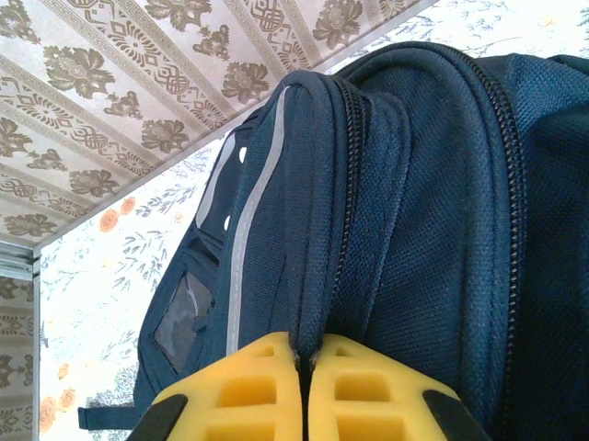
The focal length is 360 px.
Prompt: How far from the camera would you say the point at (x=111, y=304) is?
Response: 48.0 centimeters

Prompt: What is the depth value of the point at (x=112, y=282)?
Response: 49.3 centimeters

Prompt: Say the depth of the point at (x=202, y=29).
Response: 40.5 centimeters

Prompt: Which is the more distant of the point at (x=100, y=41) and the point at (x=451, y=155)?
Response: the point at (x=100, y=41)

